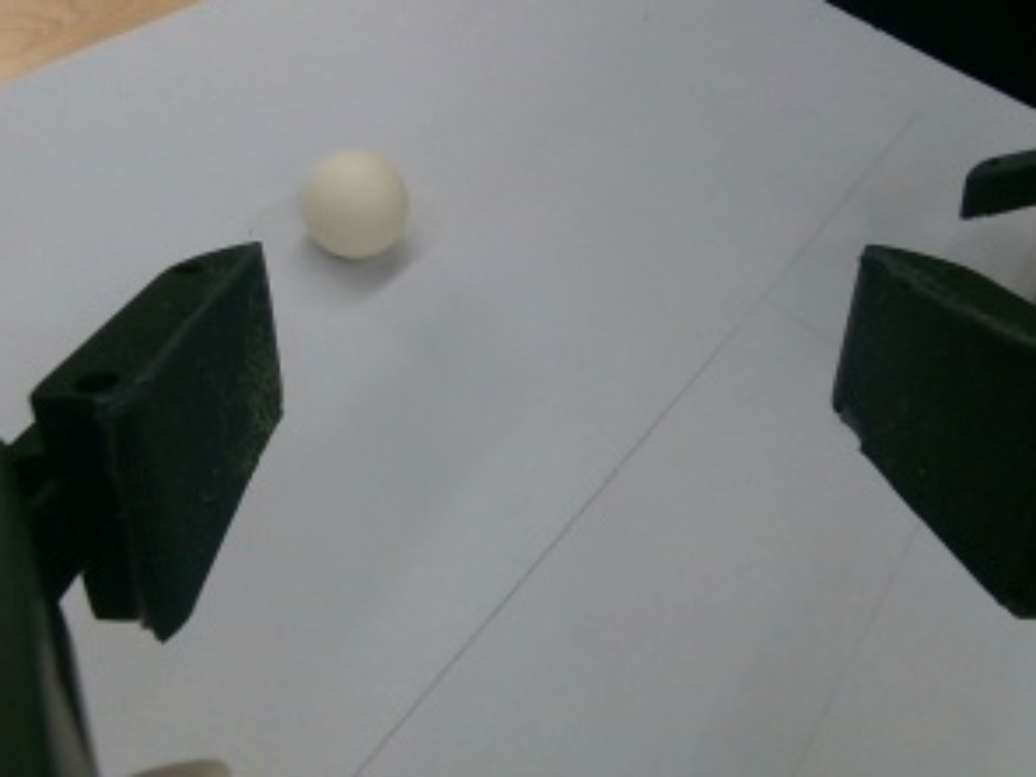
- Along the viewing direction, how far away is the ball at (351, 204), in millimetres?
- The ball at (351, 204) sits about 267 mm away.
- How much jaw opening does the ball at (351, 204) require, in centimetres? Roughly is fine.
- Around 4 cm across.
